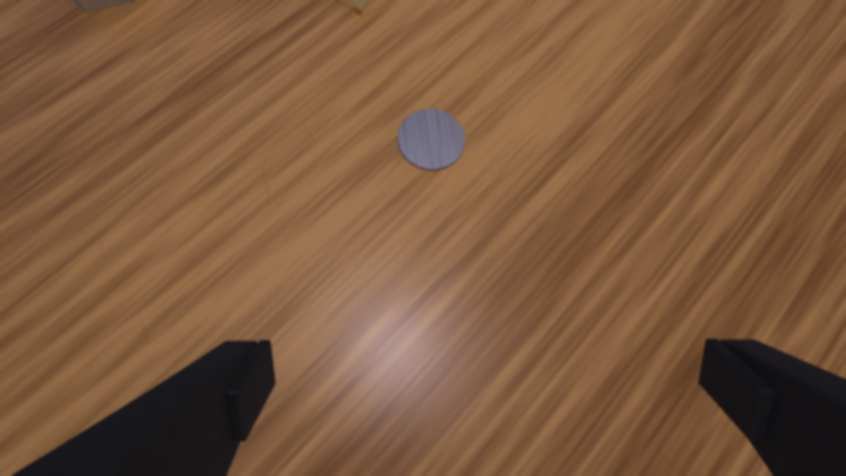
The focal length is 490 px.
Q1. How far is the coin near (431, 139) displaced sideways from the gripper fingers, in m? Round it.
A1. left 0.01 m

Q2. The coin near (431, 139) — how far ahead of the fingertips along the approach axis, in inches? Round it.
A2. 4 in

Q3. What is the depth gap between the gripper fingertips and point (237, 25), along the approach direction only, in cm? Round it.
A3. 13 cm

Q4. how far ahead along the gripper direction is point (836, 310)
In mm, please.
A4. 80 mm

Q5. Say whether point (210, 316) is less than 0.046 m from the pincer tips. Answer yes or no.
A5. no

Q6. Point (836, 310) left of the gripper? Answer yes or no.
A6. no

